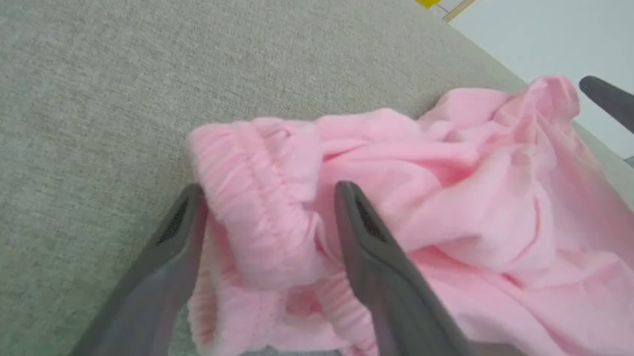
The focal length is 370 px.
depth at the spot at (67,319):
8.8 cm
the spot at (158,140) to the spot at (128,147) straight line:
1.0 cm
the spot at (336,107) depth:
18.0 cm
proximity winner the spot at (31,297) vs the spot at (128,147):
The spot at (31,297)
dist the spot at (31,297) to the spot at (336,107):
14.2 cm
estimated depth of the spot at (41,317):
8.5 cm
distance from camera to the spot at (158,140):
12.0 cm
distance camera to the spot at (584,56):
110.4 cm
